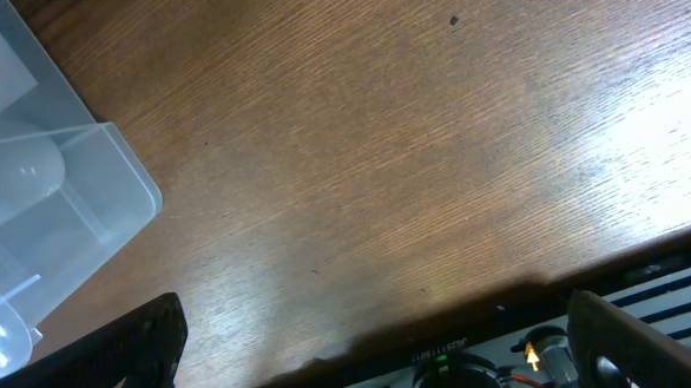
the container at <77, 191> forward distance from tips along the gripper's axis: 18.5 centimetres.
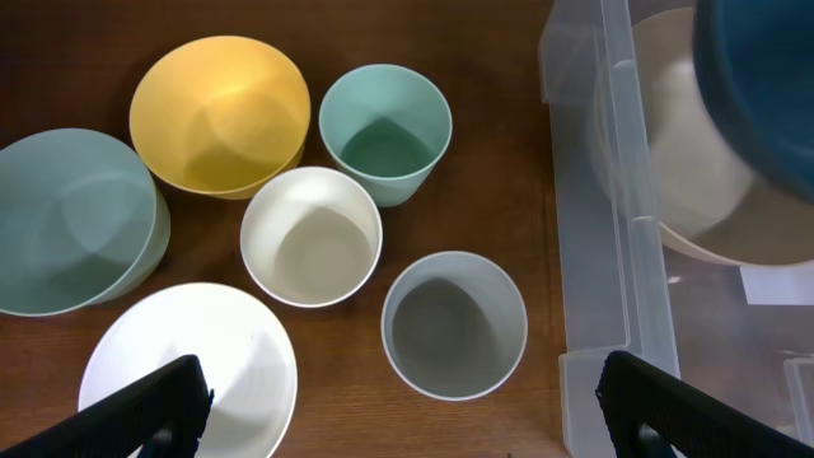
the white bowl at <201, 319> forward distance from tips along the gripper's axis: 14.5 centimetres.
